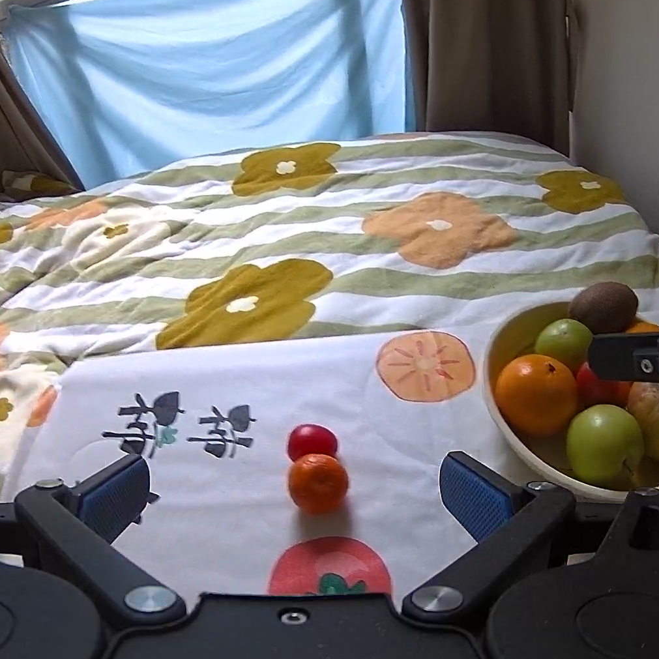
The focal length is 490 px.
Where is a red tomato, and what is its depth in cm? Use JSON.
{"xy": [313, 442], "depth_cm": 32.8}
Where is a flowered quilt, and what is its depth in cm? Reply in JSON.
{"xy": [303, 236], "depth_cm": 92.3}
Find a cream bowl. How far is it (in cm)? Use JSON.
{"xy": [498, 419], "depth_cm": 29.9}
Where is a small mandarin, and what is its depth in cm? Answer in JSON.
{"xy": [317, 482], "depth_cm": 29.5}
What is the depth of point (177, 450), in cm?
36.5
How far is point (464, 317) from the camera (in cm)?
70.5
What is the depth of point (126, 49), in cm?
130.4
